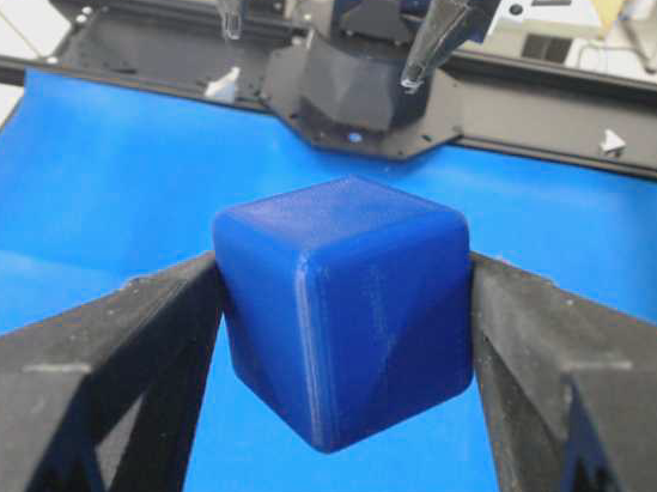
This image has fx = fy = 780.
Prompt: Which is the more faraway one, pixel (120,189) or pixel (231,95)?
Response: Pixel (231,95).

Prompt: Which is the more faraway one, pixel (292,257) or pixel (317,491)?
Response: Pixel (317,491).

Prompt: Which is the more faraway one, pixel (10,90) or pixel (16,230)?
Response: Pixel (10,90).

Prompt: Camera-to-pixel (346,150) range in centimetres? Roughly is fine. Say it as you would aloud.
Response: Seventy-two centimetres.

Prompt: Calculate the distance from pixel (120,189) to pixel (317,491). Give it in centimetres. Roughly is fine. Say it as you would aloud.
Response: Thirty-one centimetres.

Prompt: Estimate the distance that separates pixel (10,90) and pixel (346,150). Give it in centimetres. Roughly is fine. Say it as you would aloud.
Response: Thirty-three centimetres.

Prompt: Estimate how far pixel (16,230) lies from pixel (292,257) in the physical scene. Give it in centimetres. Roughly is fine. Say it as you would aloud.
Response: Fifty-three centimetres.

